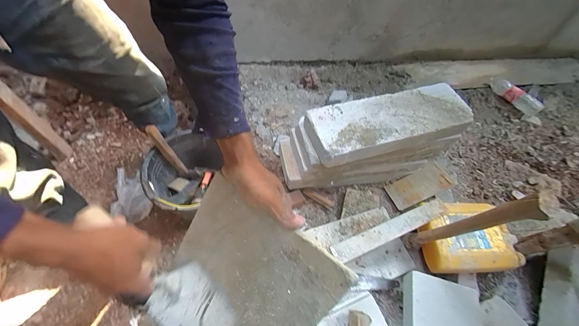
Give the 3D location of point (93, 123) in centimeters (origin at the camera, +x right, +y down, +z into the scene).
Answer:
(-86.1, -17.2, 111.1)

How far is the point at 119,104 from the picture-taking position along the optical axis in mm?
608

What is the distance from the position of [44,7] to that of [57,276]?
0.81 metres

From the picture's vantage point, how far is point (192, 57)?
333 mm

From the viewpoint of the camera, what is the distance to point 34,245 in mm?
256

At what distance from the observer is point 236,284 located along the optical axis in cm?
39.6

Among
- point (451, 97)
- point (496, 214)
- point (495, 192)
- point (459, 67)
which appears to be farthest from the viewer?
point (459, 67)

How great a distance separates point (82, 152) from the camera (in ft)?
3.43

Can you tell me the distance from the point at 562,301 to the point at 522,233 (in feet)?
0.77

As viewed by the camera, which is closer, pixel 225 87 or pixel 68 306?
pixel 225 87

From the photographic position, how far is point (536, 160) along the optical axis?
1.23m

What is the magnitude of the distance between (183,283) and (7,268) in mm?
828

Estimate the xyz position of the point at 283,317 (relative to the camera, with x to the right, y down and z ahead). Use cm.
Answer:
(-0.9, 23.2, 37.8)

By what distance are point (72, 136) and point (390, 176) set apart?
1370mm

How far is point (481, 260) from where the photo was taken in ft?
2.56

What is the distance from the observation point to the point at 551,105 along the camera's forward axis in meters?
1.45

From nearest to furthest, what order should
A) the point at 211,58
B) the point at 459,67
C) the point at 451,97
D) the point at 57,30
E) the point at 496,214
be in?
1. the point at 211,58
2. the point at 57,30
3. the point at 496,214
4. the point at 451,97
5. the point at 459,67

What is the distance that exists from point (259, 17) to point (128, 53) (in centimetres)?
86.3

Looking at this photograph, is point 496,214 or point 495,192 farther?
point 495,192

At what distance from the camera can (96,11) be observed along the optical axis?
476 millimetres

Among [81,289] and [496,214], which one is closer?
[496,214]

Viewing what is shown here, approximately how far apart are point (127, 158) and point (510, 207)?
1.23 metres

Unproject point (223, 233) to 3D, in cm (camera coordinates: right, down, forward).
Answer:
(-10.3, 11.1, 39.7)
